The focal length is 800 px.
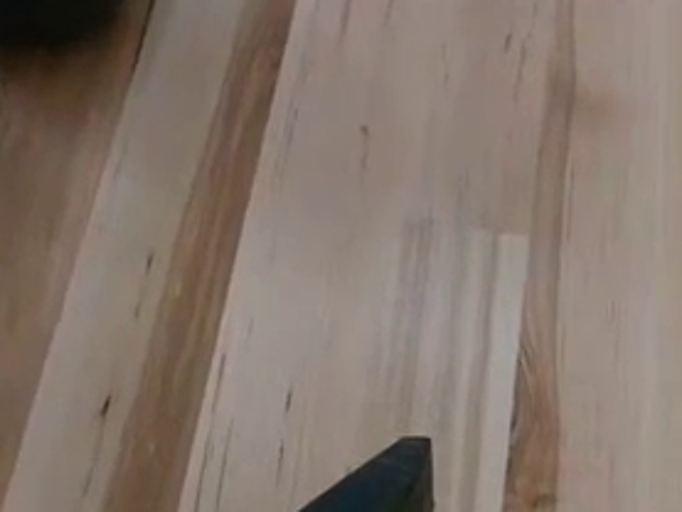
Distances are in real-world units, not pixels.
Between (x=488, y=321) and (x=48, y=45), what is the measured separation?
16.5 cm

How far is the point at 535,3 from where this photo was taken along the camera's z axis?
11.40 inches

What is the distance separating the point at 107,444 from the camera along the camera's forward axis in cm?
23.1

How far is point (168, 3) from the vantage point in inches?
11.43

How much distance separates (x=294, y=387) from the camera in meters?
0.235

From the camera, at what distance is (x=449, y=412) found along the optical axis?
0.756 feet

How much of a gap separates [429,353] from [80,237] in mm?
109

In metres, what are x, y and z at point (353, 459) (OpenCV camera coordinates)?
(0.004, 0.058, 0.226)

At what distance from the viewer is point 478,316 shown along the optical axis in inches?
9.54

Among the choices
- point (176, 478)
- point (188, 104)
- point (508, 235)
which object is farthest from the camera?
point (188, 104)

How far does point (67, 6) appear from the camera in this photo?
26.2 centimetres

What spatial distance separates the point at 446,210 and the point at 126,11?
0.409 ft

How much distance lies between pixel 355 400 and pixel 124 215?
9.0cm

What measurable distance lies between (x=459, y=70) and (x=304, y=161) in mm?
63

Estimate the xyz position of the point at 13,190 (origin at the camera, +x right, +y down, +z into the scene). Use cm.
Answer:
(-9.4, -1.8, 26.3)

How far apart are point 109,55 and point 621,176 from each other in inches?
6.73

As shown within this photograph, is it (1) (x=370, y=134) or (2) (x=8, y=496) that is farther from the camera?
(1) (x=370, y=134)

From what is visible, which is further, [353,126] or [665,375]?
[353,126]

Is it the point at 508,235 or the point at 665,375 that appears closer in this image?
the point at 665,375

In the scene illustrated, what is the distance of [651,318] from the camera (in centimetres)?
24.0

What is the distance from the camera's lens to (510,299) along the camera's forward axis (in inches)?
9.61

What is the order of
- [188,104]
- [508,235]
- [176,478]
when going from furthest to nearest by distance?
[188,104]
[508,235]
[176,478]

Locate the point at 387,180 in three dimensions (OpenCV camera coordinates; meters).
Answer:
(0.016, -0.024, 0.262)
